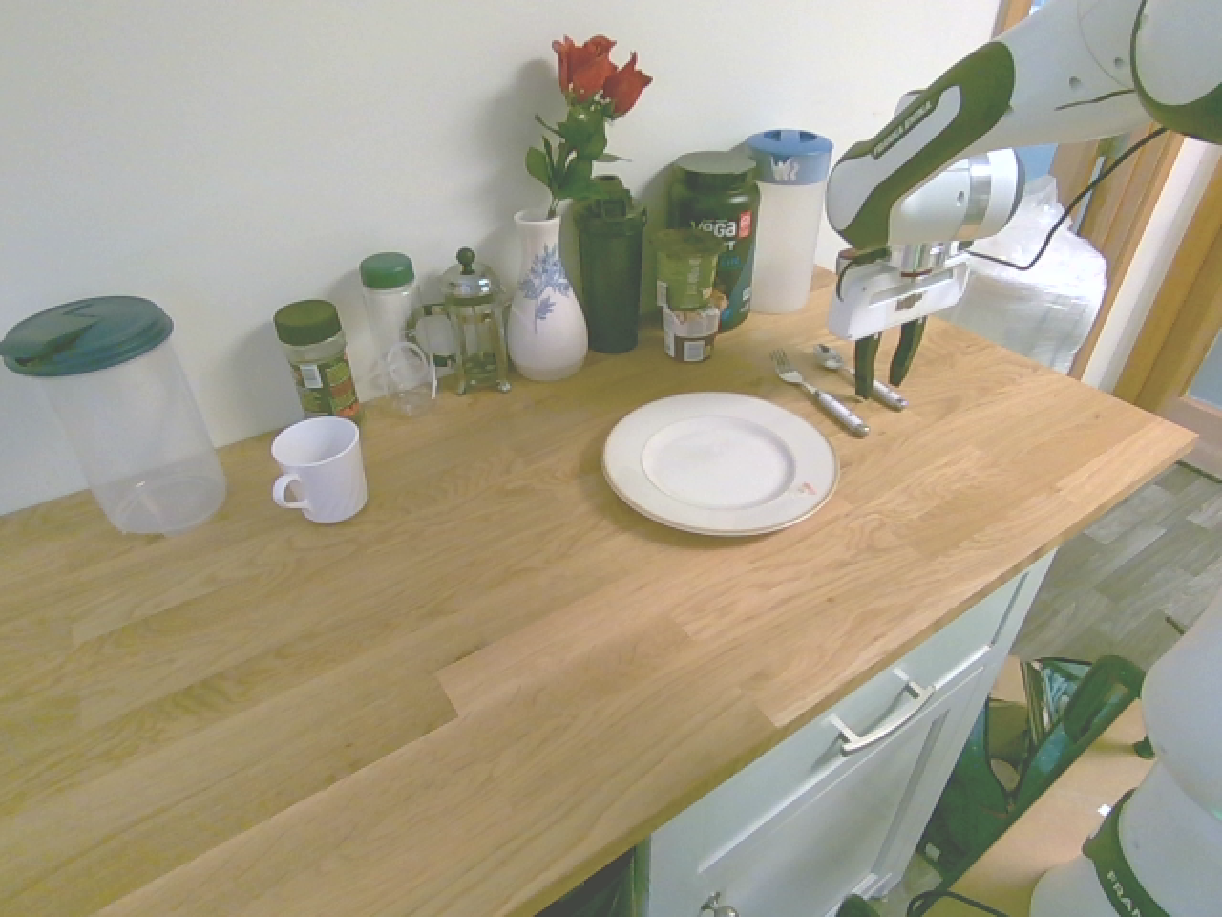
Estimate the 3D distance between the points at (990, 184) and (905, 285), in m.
0.184
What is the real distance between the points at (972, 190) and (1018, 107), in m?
0.168
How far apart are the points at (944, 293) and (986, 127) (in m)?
0.380
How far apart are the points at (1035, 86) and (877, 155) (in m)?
0.155
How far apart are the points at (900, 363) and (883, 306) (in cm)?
12.8
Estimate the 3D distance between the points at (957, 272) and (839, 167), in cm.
27.1
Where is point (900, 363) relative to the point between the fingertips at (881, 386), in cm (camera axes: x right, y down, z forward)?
2.3, -2.9, -0.2
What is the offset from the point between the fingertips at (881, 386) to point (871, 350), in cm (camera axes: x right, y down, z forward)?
-3.4, -3.7, -6.4
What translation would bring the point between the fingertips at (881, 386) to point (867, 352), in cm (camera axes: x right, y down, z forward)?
-4.0, -3.5, -6.6
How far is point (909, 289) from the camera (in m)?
0.869
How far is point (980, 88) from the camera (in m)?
0.533
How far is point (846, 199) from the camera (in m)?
0.701
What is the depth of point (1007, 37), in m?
0.527
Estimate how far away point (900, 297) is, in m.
0.863
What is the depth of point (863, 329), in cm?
85.8
